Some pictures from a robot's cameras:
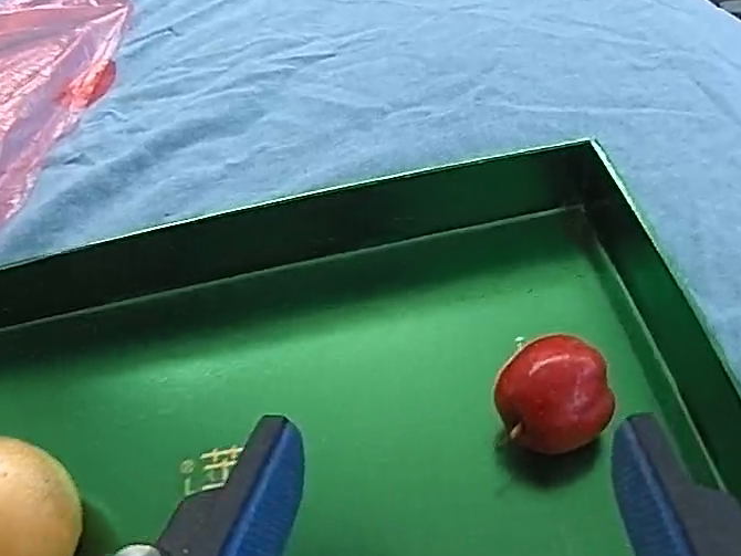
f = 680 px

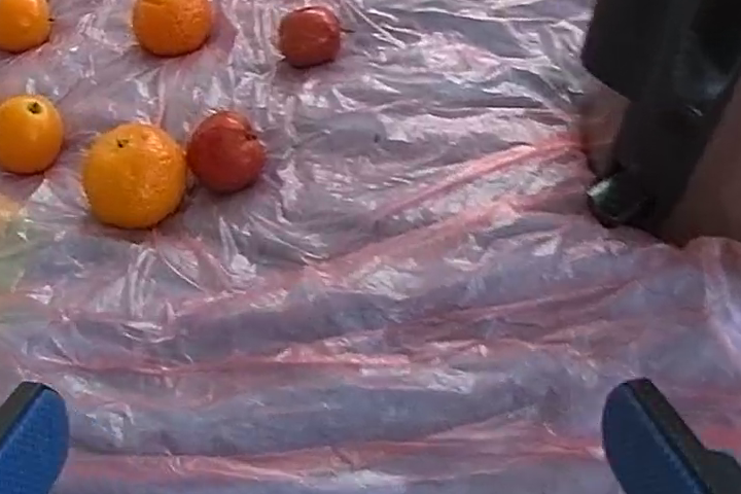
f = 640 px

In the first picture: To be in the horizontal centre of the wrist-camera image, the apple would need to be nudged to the left.
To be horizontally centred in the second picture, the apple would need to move right.
